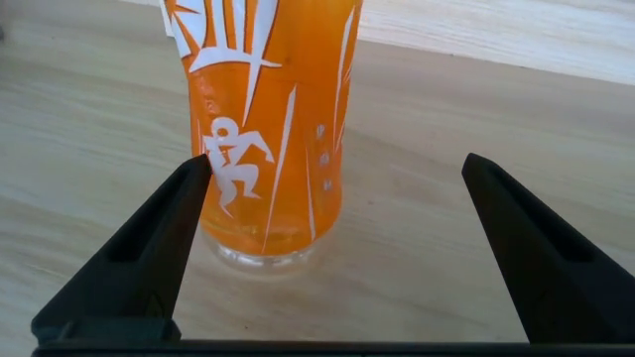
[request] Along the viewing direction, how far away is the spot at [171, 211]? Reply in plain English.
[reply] It's roughly 90 millimeters from the lens.
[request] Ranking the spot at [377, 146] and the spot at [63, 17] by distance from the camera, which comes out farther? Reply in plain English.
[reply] My answer is the spot at [63, 17].
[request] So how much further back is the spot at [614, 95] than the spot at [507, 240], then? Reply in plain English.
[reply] Close to 261 millimeters.
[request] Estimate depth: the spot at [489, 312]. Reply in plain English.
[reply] The camera is 150 millimeters from the spot at [489, 312].
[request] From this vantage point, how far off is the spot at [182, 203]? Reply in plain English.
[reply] I'd estimate 94 millimeters.
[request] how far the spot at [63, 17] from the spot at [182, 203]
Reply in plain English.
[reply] Just about 490 millimeters.
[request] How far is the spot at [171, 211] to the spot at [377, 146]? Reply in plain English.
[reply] roughly 182 millimeters
